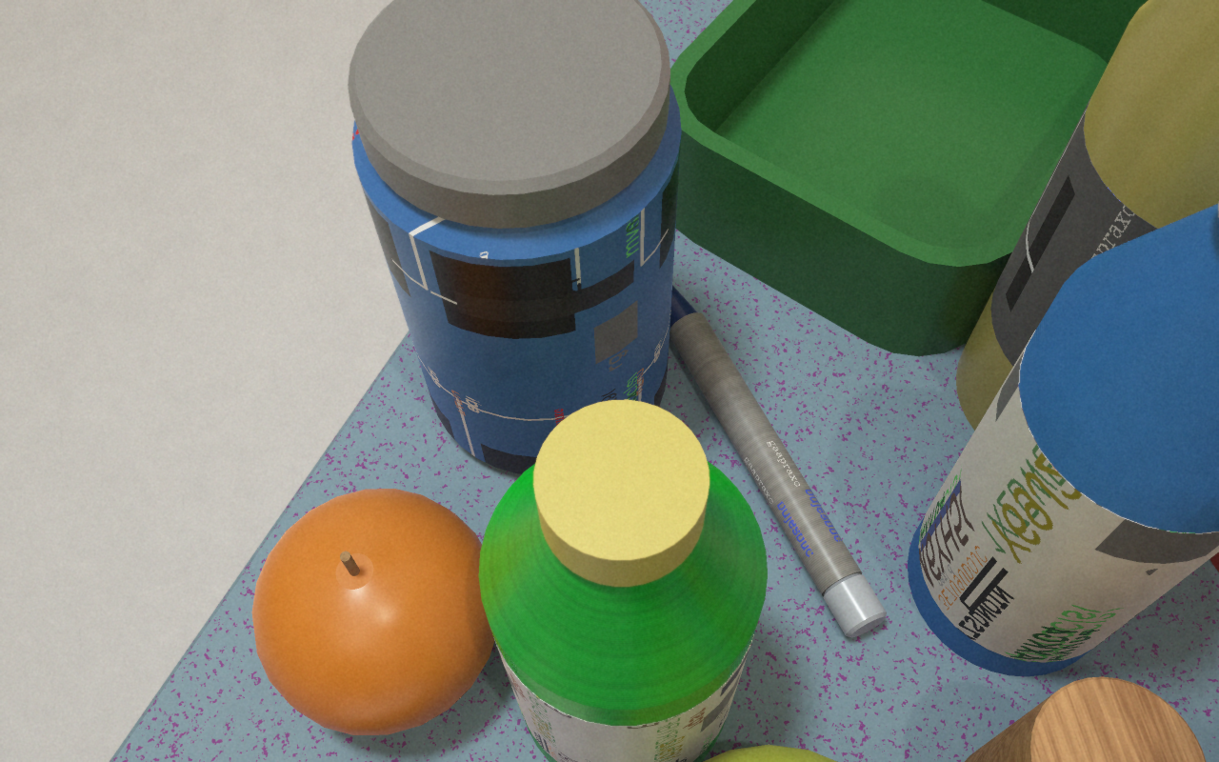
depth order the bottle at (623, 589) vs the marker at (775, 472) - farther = the marker
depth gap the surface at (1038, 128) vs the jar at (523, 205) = 18 cm
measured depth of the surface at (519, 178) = 22 cm
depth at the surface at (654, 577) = 19 cm
